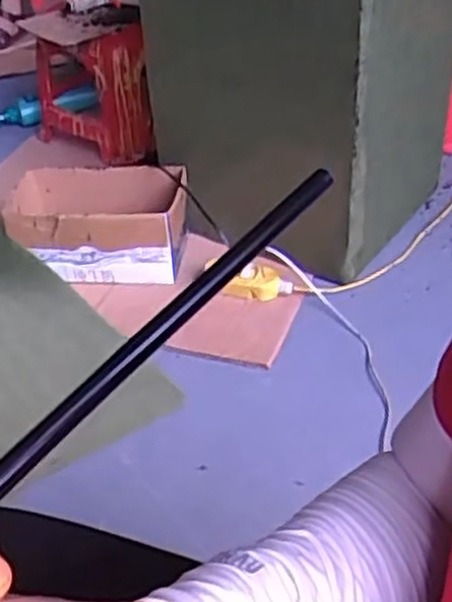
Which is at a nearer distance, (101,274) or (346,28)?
(346,28)

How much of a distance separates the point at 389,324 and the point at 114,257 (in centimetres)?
46.1

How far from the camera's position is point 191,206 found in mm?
1383

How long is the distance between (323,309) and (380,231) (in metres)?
0.196

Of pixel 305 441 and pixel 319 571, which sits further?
pixel 305 441

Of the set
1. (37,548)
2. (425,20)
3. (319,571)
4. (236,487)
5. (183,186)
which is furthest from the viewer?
(183,186)

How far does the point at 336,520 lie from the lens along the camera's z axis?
39.4cm

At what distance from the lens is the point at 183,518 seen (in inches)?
38.49

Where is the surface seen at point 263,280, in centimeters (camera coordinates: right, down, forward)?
(6.1, -3.3, 129.3)

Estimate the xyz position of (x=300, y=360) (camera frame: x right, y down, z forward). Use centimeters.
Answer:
(11.3, 9.1, 120.8)

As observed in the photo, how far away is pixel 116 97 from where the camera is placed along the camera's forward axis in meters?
1.626

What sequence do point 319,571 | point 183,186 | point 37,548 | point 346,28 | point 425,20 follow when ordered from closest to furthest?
point 319,571, point 37,548, point 346,28, point 425,20, point 183,186

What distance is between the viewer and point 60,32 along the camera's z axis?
1.542 meters

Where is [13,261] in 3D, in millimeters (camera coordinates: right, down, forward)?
(-359, -67, 1348)

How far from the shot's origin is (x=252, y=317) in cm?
129.1

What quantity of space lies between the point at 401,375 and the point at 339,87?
443 mm

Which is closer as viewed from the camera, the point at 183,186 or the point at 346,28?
the point at 346,28

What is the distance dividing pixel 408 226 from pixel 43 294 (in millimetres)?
656

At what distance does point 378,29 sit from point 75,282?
0.627 m

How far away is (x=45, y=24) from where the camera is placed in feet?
5.001

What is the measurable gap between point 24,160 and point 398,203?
0.804 meters

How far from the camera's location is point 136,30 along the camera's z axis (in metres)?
1.554

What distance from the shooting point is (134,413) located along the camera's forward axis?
1116mm
